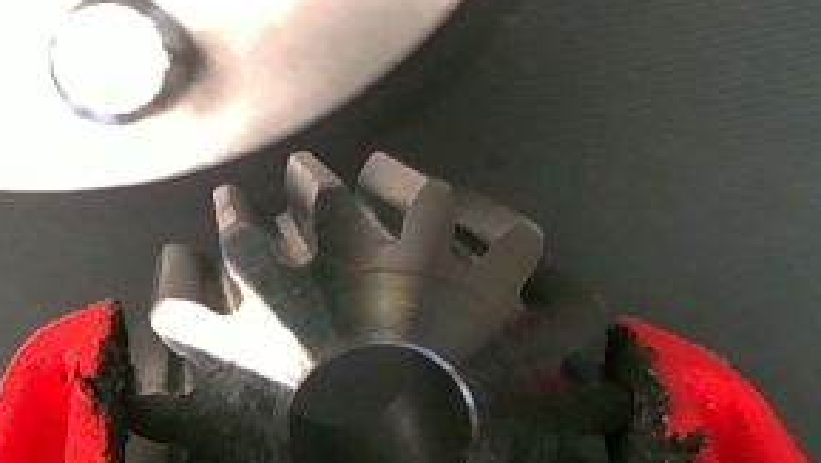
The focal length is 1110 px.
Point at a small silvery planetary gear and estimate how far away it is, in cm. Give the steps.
Location: (370, 328)
Edge pixels: (136, 413), (602, 428)
Span in pixels = sqrt((602 - 136)^2 + (428 - 413)^2) = 466 px
Physical span: about 3.7 cm
Distance = focal length * physical span / span in pixels = 1110 * 3.7 / 466 = 8.8 cm
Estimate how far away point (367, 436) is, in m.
0.09
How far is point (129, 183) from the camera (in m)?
0.14
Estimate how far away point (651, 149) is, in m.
0.15
